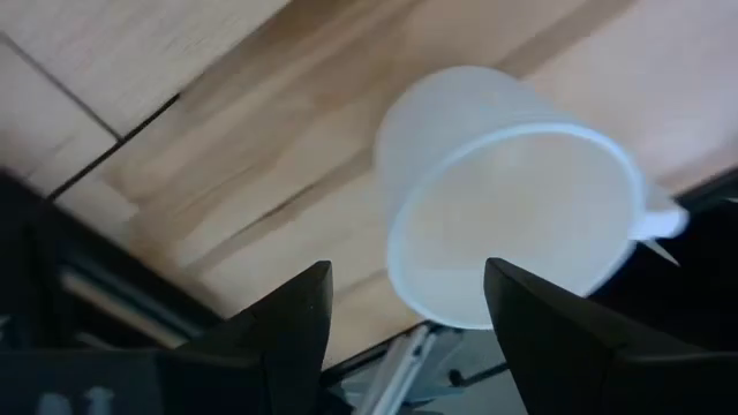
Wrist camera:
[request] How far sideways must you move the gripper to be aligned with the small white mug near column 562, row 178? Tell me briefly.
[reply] Maybe 69 mm right.
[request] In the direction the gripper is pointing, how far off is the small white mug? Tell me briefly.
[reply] Around 54 mm forward.
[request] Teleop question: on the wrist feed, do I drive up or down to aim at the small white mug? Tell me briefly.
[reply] It's up.
